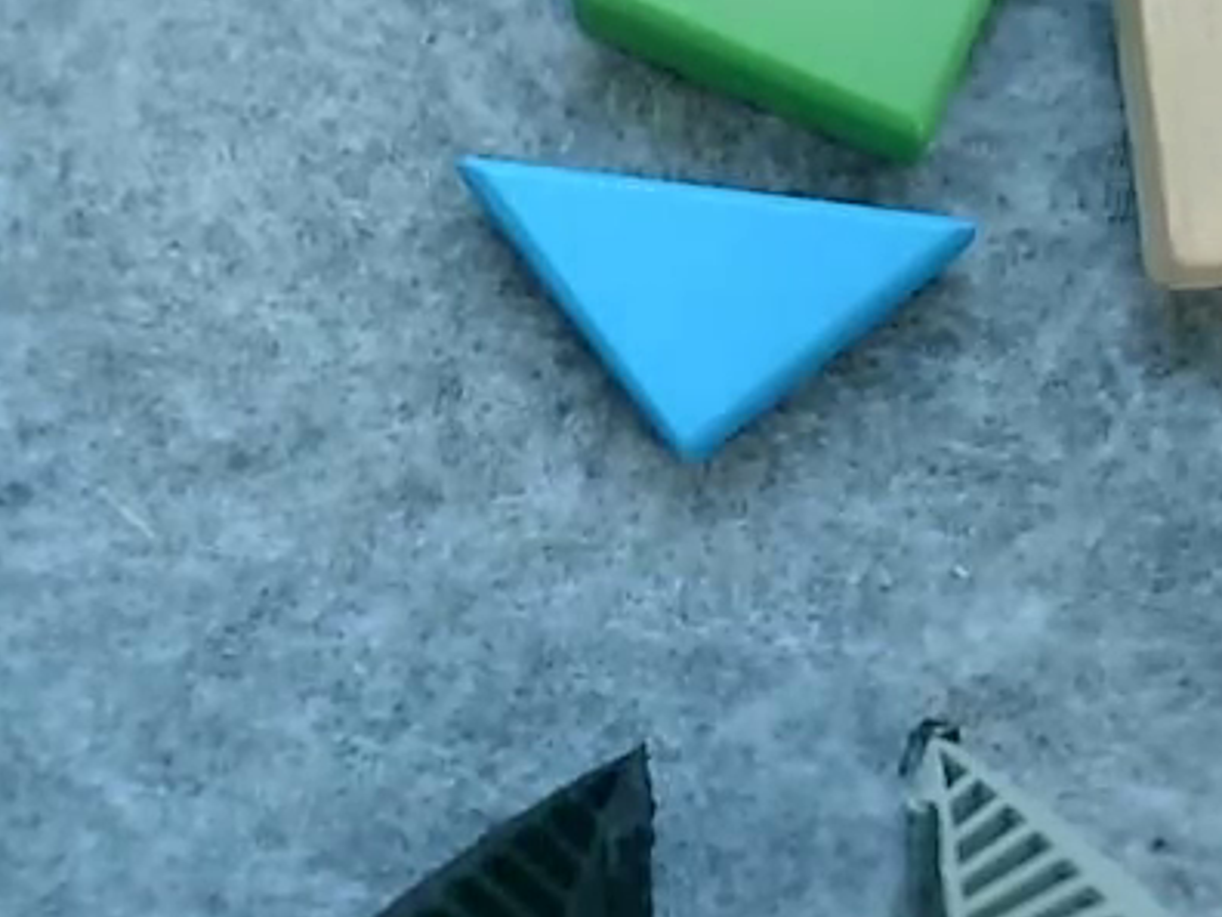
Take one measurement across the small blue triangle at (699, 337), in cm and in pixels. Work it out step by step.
True size: about 2.4 cm
Opposite edges: (685, 454), (719, 185)
Size in the image = sqrt((719 - 685)^2 + (454 - 185)^2) = 271 px
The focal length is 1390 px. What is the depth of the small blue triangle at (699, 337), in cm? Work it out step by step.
Depth = focal length * true size / size in the image = 1390 * 2.4 / 271 = 12.3 cm
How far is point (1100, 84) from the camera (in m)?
0.131
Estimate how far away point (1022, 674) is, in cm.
12.8
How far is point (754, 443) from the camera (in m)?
0.129
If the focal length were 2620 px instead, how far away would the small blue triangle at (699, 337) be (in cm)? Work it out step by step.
Depth = focal length * true size / size in the image = 2620 * 2.4 / 271 = 23.2 cm
